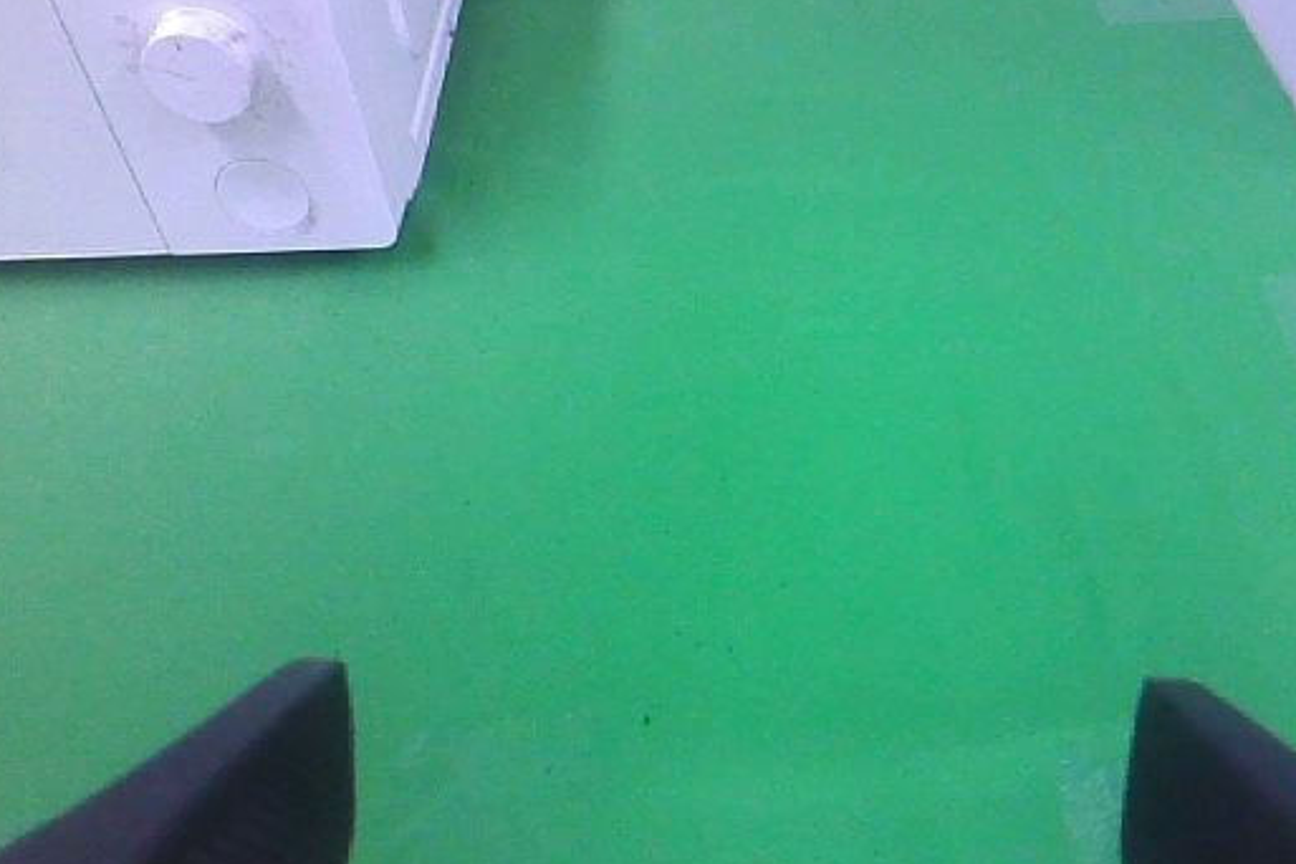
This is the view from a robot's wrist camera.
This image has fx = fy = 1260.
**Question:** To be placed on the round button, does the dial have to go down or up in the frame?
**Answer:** Down.

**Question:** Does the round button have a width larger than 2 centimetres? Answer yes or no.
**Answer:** Yes.

